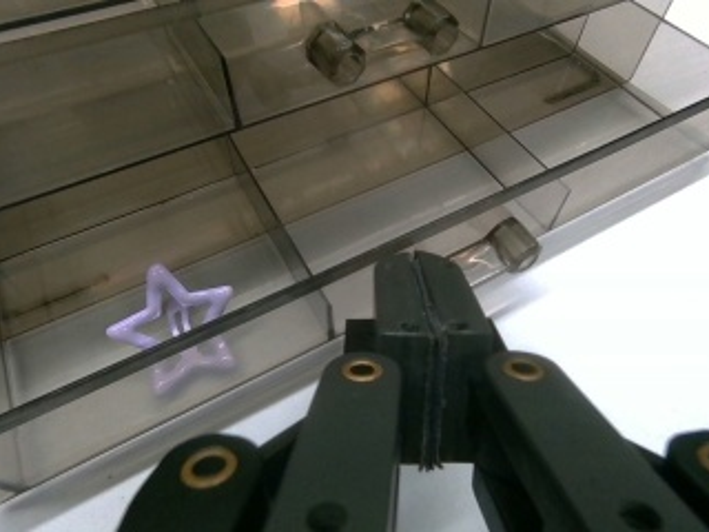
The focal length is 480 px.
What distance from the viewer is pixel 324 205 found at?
0.488ft

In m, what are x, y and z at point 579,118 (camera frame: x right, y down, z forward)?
(0.083, -0.054, 0.175)

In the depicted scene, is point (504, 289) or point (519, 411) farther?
point (504, 289)

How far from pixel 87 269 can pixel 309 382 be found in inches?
3.04

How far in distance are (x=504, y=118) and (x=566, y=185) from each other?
0.06 metres

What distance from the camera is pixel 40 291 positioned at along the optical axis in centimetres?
13.2

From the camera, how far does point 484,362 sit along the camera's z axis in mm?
72

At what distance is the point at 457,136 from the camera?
168 millimetres

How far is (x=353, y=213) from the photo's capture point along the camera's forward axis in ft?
0.49

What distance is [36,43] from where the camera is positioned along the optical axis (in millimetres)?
81

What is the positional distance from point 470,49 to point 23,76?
10.6 centimetres

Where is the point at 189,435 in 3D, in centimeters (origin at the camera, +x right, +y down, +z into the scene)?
(-3.3, 3.4, 9.6)

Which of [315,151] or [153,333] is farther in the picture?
[315,151]

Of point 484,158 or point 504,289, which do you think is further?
point 484,158

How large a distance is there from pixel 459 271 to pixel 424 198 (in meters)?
0.06

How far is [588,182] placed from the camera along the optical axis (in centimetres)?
13.0

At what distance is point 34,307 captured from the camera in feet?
0.42
